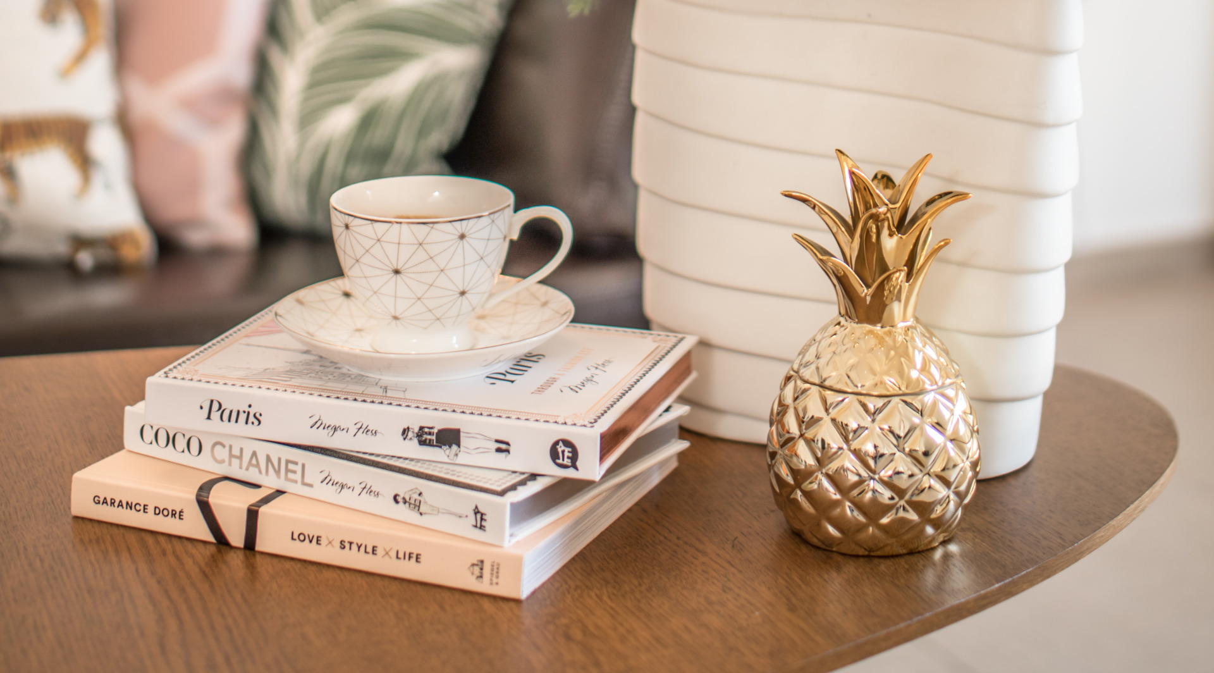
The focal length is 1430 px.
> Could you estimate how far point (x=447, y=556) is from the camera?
612 millimeters
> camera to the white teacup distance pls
649 millimeters
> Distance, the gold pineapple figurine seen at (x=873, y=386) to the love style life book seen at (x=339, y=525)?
239 millimeters
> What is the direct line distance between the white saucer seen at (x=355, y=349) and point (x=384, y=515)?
77 millimeters
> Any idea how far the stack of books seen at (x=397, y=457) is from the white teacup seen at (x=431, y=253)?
94 millimeters
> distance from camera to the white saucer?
651 millimeters
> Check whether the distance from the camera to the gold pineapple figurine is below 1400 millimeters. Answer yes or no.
Yes
